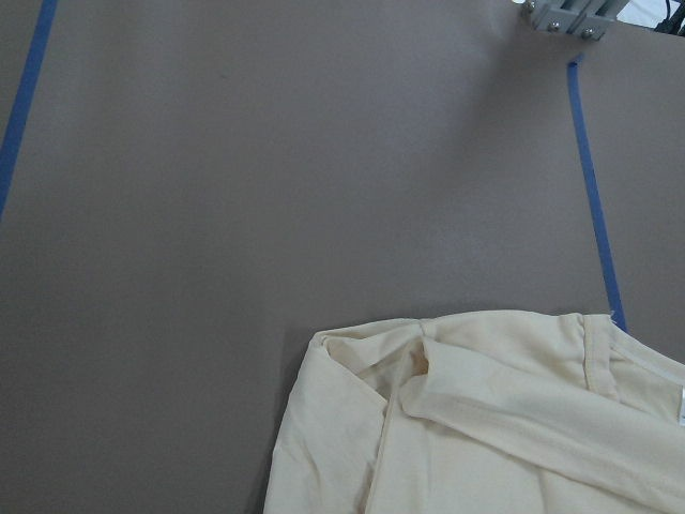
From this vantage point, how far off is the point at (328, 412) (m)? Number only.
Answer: 0.276
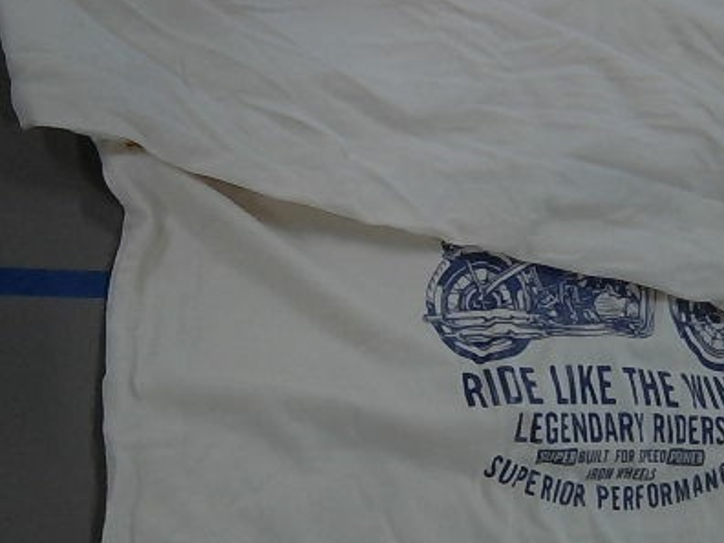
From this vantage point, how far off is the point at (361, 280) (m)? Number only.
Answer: 0.344
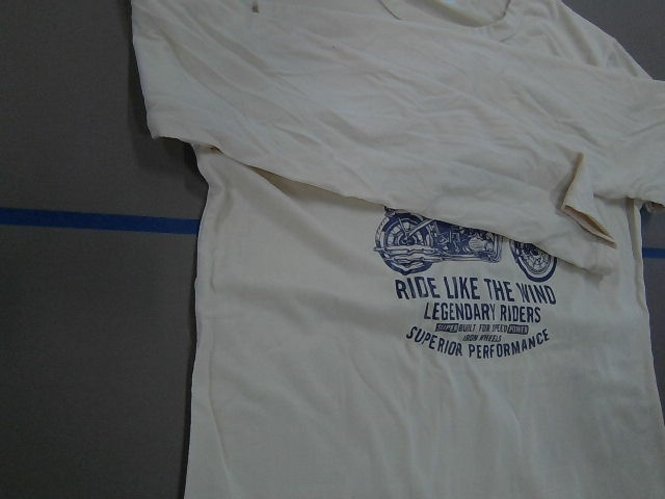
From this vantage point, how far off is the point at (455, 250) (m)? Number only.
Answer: 0.381
